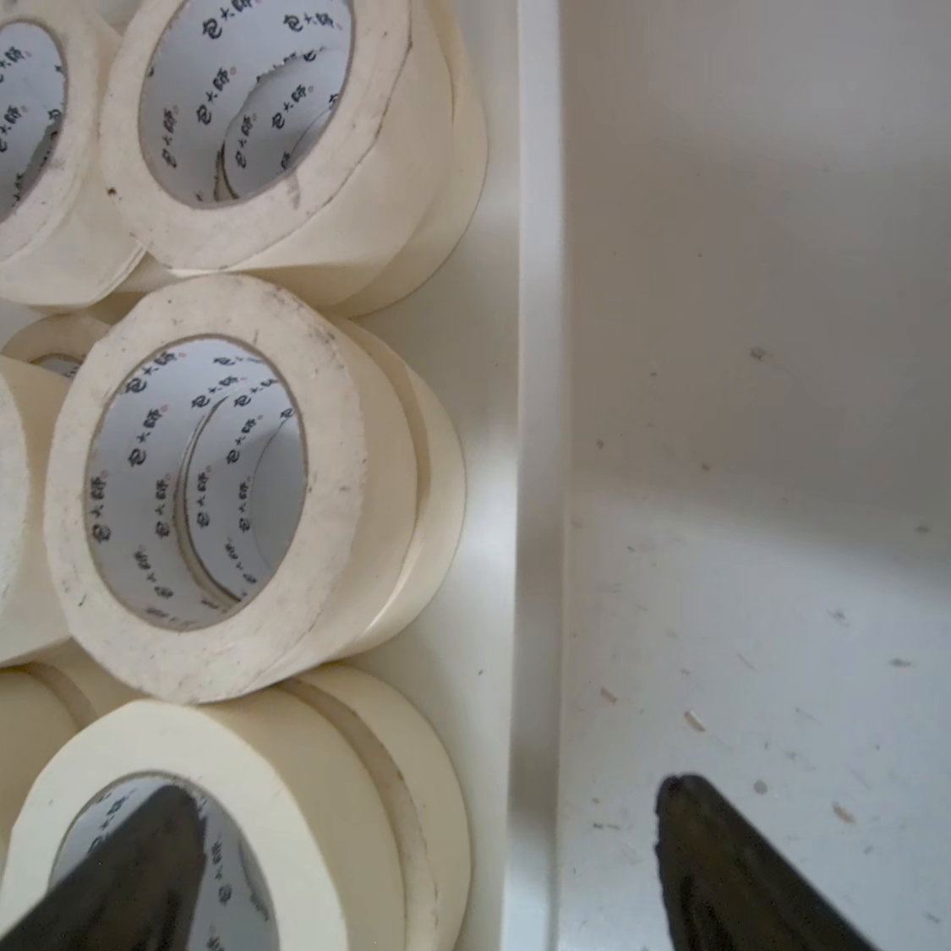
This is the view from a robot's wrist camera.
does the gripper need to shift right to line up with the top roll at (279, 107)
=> No
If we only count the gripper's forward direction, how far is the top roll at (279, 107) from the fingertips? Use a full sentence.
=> The approach-axis offset between the TCP and the top roll at (279, 107) is 0.175 m.
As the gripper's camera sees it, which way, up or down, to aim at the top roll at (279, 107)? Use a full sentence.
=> To line up on the top roll at (279, 107), the camera view shows the gripper should go up.
